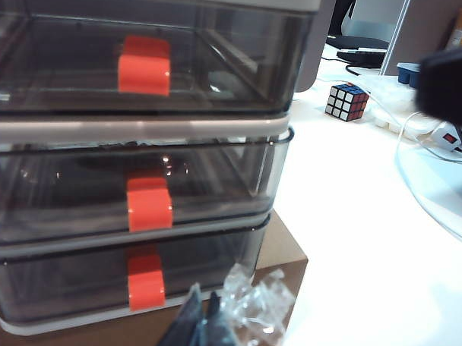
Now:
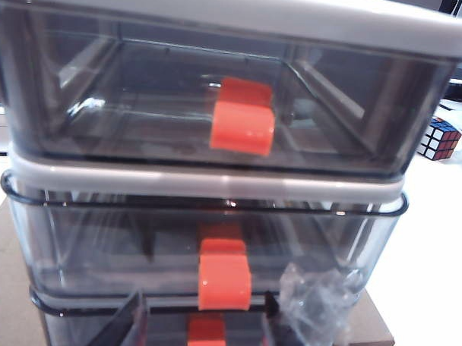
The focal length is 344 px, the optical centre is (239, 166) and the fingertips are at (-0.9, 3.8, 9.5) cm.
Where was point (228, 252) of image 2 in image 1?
[151, 187]
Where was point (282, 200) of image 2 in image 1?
[193, 140]
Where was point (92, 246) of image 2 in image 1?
[28, 205]
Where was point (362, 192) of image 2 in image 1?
[258, 126]
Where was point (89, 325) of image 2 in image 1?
[35, 270]
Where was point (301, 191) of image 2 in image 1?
[207, 129]
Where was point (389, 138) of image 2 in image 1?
[275, 81]
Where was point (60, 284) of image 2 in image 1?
out of view
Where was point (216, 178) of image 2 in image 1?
[132, 123]
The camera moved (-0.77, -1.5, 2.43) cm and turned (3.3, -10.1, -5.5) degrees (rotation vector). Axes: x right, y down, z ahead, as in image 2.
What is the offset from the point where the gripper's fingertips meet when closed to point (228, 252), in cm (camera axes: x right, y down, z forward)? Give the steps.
Same point in image 1: (151, 187)
Lens distortion: small
Without the rotation = (151, 187) rotated by (-3.3, 10.1, 5.5) degrees = (211, 201)
Shift in y = 201 - 252 = -51 px
Pixels from centre = 201 - 166 = 35 px
Depth = (focal length * move down - pixels from centre * move ahead) / shift = (344 * (-1.5) - 35 * 2.43) / (-51) = (-516 - 85.05) / (-51) = -601.05 / (-51) = 11.8 cm
Right of the camera = (x - centre x) * depth / focal length = (228 - 239) * 11.8 / 344 = -0.4 cm
Down from the camera = (y - centre y) * depth / focal length = (252 - 166) * 11.8 / 344 = 3.0 cm
From the fingertips = (right, down, depth) - fingertips = (-0.4, 3.0, 11.8) - (-0.9, 3.8, 9.5) = (0.5, -0.8, 2.3) cm
Between the fingers? no
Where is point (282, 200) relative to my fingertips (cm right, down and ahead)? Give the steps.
Same point in image 1: (193, 140)
Lens distortion: small
Without the rotation = (193, 140) rotated by (-3.3, 10.1, 5.5) degrees = (256, 159)
Shift in y = 159 - 200 = -41 px
Pixels from centre = 159 - 166 = -7 px
Depth = (focal length * move down - pixels from centre * move ahead) / shift = (344 * (-1.5) - (-7) * 2.43) / (-41) = (-516 - (-17.01)) / (-41) = -498.99 / (-41) = 12.2 cm
Right of the camera = (x - centre x) * depth / focal length = (282 - 239) * 12.2 / 344 = 1.5 cm
Down from the camera = (y - centre y) * depth / focal length = (200 - 166) * 12.2 / 344 = 1.2 cm
From the fingertips = (right, down, depth) - fingertips = (1.5, 1.2, 12.2) - (-0.9, 3.8, 9.5) = (2.4, -2.6, 2.7) cm
Between the fingers? no
